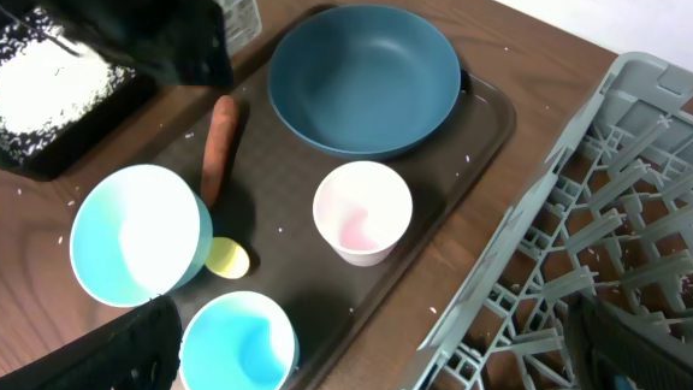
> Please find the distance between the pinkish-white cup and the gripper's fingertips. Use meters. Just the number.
0.268
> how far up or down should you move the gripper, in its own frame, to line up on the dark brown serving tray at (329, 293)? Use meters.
0.166 down
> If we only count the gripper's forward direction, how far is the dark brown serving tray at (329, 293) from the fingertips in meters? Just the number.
0.210
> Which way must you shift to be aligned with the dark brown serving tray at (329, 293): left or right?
left
